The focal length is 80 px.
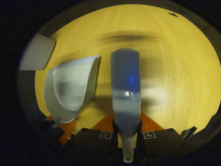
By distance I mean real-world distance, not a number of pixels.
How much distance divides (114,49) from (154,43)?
0.092 meters

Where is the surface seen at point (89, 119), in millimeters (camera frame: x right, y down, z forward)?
(-61, 107, 168)

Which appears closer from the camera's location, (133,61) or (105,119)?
(133,61)

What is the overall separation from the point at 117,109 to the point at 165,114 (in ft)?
0.375

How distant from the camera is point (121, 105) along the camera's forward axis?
81 mm

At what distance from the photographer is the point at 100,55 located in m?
0.155

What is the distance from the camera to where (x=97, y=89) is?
0.156m

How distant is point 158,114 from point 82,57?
0.765 feet

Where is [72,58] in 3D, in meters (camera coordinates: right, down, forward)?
(-0.111, -0.077, 0.181)

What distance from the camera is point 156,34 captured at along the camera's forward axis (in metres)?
0.114

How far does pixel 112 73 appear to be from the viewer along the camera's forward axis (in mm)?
85

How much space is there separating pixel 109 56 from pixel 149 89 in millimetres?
114

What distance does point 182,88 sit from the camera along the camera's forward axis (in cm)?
9.8

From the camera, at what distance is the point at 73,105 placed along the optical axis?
0.580 ft

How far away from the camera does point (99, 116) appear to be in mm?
159

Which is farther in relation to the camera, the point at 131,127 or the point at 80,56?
the point at 80,56

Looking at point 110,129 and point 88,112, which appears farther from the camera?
point 88,112

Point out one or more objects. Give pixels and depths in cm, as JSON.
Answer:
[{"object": "small broom", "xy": [126, 87], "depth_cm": 7.7}]
